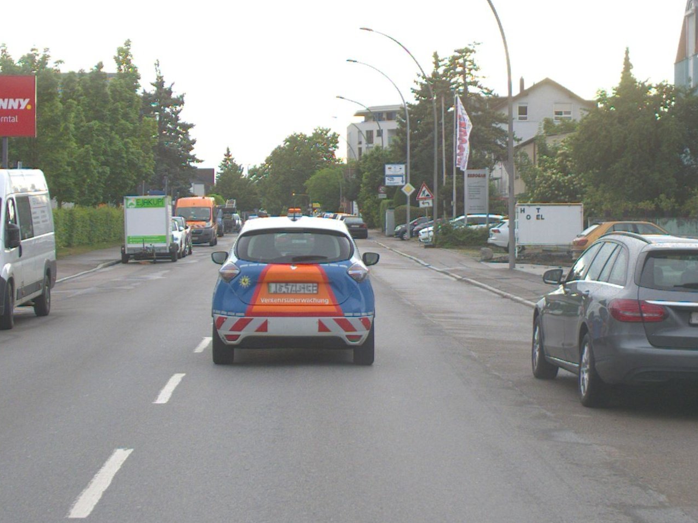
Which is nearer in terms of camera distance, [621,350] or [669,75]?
[621,350]

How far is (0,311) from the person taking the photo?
27186 mm

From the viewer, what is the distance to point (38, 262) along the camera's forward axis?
28880 mm

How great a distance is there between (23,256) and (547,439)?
1590cm

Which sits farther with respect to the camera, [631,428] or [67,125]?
[67,125]

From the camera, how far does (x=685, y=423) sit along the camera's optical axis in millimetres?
14688

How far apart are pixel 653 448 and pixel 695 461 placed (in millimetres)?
603

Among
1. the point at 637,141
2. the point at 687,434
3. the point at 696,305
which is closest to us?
the point at 687,434

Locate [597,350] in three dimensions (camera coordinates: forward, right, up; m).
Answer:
(15.81, 2.08, -0.74)

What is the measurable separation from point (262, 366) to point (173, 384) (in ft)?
3.92

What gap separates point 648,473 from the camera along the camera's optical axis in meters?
11.6

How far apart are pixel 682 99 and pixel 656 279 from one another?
52670 mm

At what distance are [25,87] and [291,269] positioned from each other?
4444cm

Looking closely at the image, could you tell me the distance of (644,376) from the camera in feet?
48.6

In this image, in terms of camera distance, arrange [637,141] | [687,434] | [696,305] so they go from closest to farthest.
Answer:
[687,434] → [696,305] → [637,141]

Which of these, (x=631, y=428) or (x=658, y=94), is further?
(x=658, y=94)

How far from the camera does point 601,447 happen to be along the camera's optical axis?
504 inches

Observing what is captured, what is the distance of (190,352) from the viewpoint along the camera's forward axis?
70.2 ft

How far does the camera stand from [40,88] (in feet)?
202

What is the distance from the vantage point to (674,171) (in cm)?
6573

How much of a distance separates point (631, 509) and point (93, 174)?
66905mm

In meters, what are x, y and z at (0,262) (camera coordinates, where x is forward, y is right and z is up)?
(27.43, -5.10, -0.01)

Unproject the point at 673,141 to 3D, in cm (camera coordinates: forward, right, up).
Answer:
(6747, 1164, 426)
